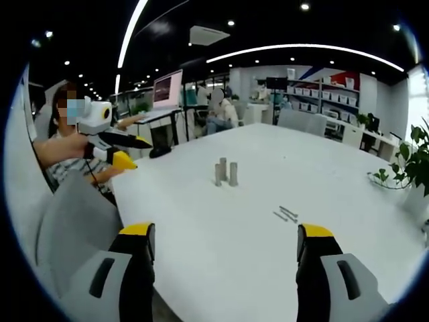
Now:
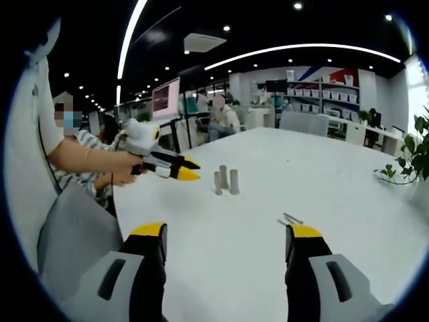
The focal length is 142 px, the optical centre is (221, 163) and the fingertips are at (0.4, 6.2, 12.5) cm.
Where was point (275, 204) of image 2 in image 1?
[271, 198]
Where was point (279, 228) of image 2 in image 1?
[275, 220]
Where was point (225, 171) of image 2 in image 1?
[225, 163]
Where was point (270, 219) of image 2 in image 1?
[267, 212]
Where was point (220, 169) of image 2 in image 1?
[221, 161]
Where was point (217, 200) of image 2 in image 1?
[216, 191]
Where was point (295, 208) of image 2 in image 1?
[291, 203]
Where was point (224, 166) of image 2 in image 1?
[224, 159]
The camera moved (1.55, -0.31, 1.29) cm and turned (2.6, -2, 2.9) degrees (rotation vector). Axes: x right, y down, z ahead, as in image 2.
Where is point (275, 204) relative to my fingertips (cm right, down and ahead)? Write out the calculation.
In image 1: (271, 198)
Lens distortion: small
With the camera's turn undone = (271, 198) rotated by (-2.6, 2, -2.9) degrees = (279, 203)
Shift in x = 279 - 275 = 4 px, too small to triangulate
Depth ≈ 30.9 cm
Right of the camera ≈ 12.6 cm
Down from the camera ≈ 9.7 cm
Offset = (right, down, depth) - fingertips = (12.6, 9.7, 30.9) - (0.4, 6.2, 12.5) = (12.2, 3.5, 18.4) cm
Between the fingers? no
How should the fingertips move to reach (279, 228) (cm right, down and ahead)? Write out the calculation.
In image 1: (275, 220)
Lens distortion: too large to triangulate
Depth ≈ 24.4 cm
Right of the camera ≈ 11.5 cm
Down from the camera ≈ 12.8 cm
Offset = (right, down, depth) - fingertips = (11.5, 12.8, 24.4) - (0.4, 6.2, 12.5) = (11.1, 6.6, 11.9) cm
Between the fingers? no
